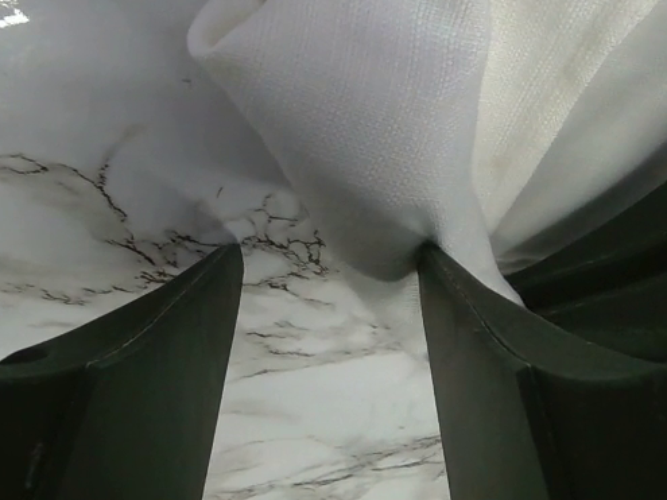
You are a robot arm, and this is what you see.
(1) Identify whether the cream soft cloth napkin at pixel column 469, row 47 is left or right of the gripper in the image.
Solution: Right
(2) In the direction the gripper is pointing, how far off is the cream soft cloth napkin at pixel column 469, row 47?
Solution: 1.4 cm
